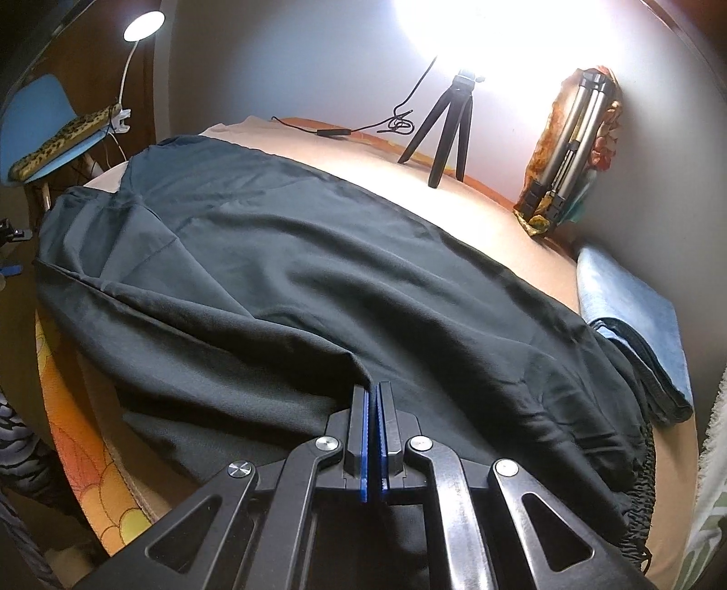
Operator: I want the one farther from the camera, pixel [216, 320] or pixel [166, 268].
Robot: Pixel [166, 268]
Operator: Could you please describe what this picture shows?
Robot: The picture shows a black gripper pinching a dark grey garment laid out on a tan surface, with a small black tripod, a folded tripod in a patterned bag and a folded piece of blue fabric near the far edge, and a blue chair and a lit lamp in the background.
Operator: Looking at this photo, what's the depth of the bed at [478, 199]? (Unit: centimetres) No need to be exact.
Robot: 36 cm
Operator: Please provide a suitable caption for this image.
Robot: A robotic gripper holds a fold of dark fabric spread across a tan surface.
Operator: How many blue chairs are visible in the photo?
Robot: There is one blue chair visible in the photo.
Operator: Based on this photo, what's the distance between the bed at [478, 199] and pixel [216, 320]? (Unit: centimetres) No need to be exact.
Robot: 37 cm
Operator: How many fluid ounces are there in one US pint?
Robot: 16 fluid ounces
